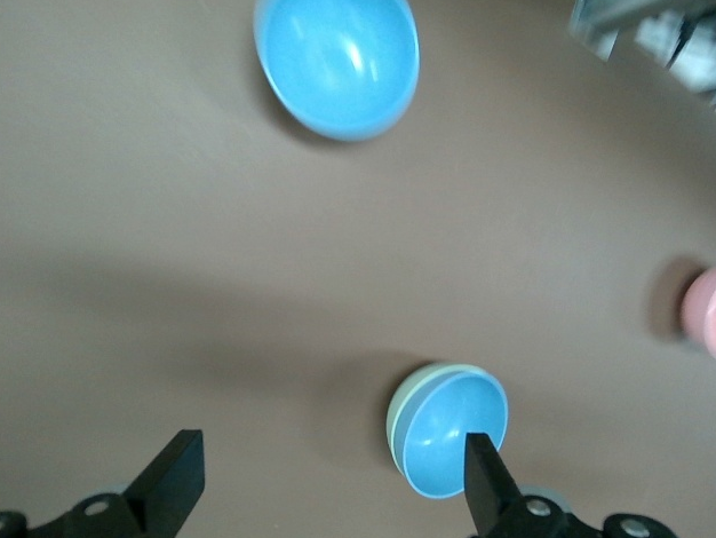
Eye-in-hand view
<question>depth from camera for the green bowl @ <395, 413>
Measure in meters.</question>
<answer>0.455 m</answer>
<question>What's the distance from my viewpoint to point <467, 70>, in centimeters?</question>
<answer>45.9 cm</answer>
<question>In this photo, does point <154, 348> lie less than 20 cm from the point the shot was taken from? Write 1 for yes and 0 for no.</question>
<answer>0</answer>
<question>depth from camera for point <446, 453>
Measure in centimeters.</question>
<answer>49.8 cm</answer>
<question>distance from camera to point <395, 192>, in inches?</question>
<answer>17.9 in</answer>
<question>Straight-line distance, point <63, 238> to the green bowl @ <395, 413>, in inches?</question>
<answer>13.4 in</answer>
